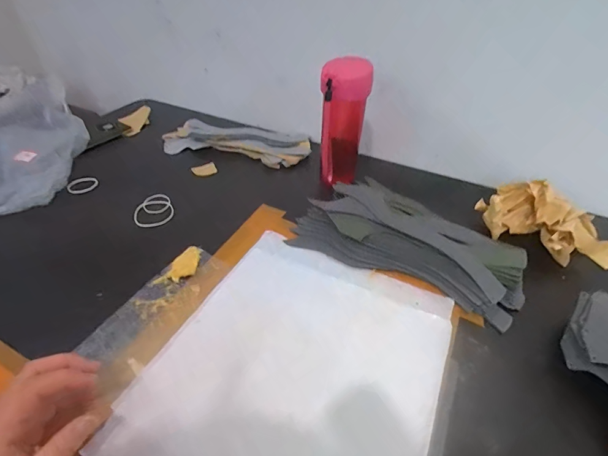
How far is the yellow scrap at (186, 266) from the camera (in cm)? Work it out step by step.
Opposite edges: (193, 246), (176, 282)
True span ~ 5.2 cm
Apparent span = sqrt((193 - 176)**2 + (282 - 246)**2) = 40 px
Focal length ~ 360 px
Depth = focal length * true span / apparent span = 360 * 5.2 / 40 = 46.8 cm
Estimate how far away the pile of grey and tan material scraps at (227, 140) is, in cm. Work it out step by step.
Opposite edges: (162, 136), (308, 155)
True span ~ 30.7 cm
Apparent span = sqrt((308 - 162)**2 + (155 - 136)**2) = 147 px
Depth = focal length * true span / apparent span = 360 * 30.7 / 147 = 75.2 cm
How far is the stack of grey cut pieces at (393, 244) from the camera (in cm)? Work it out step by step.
Opposite edges: (309, 202), (523, 292)
True span ~ 31.2 cm
Apparent span = sqrt((523 - 309)**2 + (292 - 202)**2) = 232 px
Depth = focal length * true span / apparent span = 360 * 31.2 / 232 = 48.4 cm
